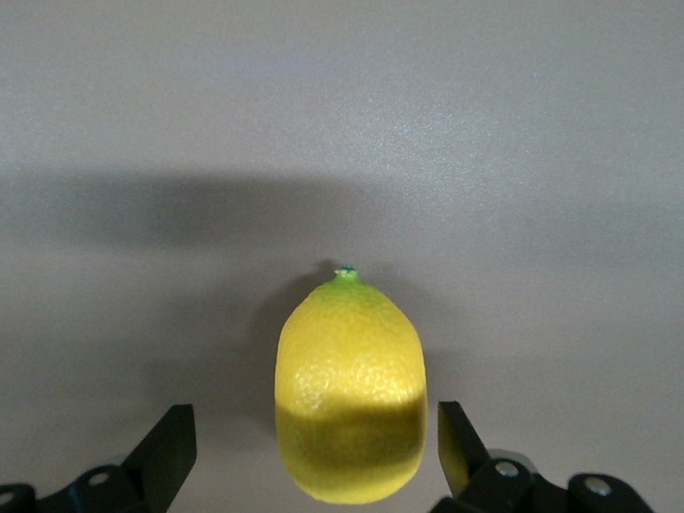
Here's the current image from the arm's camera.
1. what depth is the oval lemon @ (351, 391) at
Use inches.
Around 5.2 inches.
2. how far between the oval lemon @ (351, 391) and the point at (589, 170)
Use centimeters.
14.2 centimeters
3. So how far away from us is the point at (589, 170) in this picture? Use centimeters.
Depth: 18.1 centimeters.
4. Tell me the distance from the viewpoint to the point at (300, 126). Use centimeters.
Looks like 17.3 centimeters.
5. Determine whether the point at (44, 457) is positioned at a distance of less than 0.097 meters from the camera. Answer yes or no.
No
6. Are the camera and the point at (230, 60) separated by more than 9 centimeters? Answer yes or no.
Yes
